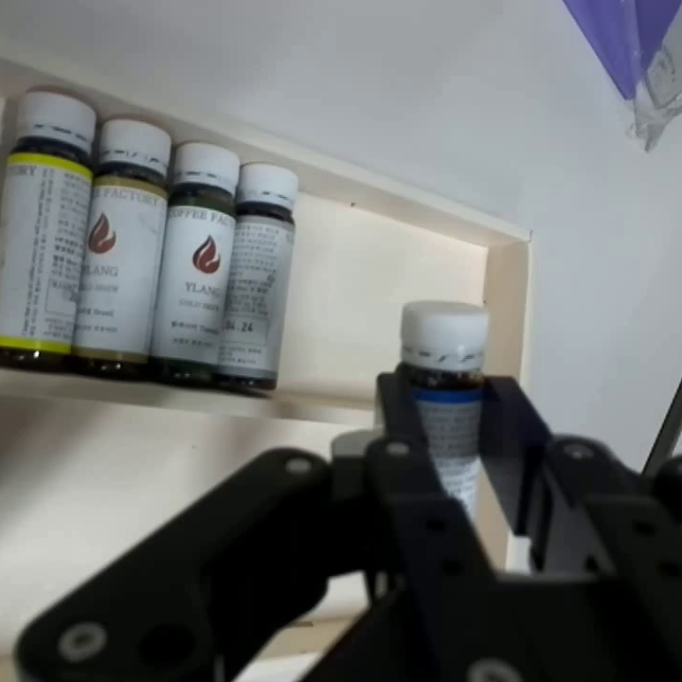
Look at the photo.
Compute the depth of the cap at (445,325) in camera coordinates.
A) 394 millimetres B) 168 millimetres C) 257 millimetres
B
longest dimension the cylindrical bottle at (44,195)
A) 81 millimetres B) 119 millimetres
A
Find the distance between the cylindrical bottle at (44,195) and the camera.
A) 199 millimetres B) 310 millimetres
A
